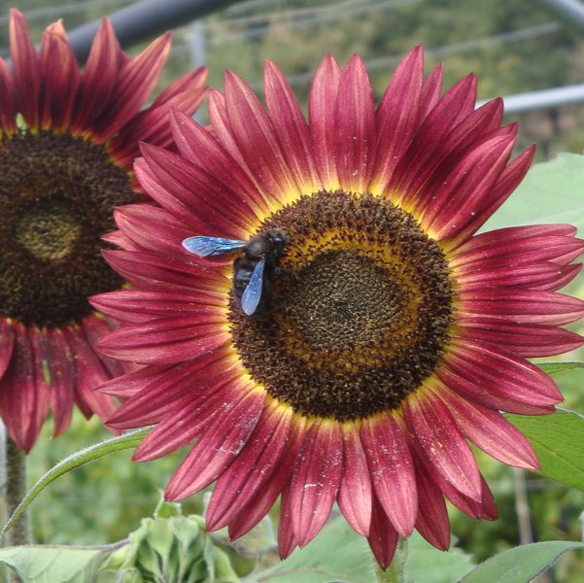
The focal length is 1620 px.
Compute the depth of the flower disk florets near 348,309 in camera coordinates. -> Around 50.4 cm
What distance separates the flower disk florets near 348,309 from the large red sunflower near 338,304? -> Around 0.4 cm
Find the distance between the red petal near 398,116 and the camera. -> Around 48.1 cm
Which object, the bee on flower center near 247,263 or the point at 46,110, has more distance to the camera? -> The point at 46,110
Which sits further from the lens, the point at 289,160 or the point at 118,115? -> The point at 118,115
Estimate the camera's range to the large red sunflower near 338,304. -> Around 50.5 cm
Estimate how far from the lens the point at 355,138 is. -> Around 49.7 cm
